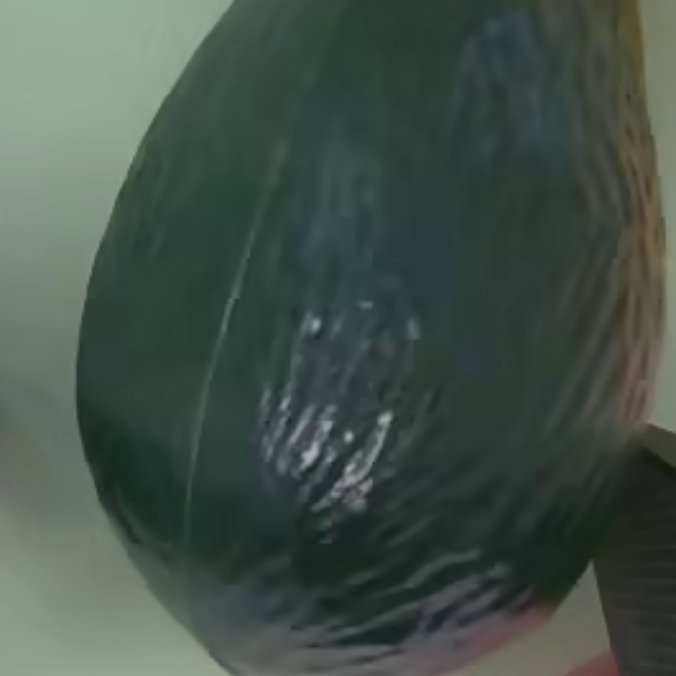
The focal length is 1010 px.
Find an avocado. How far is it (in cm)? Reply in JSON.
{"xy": [371, 335], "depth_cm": 8.8}
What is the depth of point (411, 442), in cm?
9.0
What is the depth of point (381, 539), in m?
0.093
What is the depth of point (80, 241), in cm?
12.8
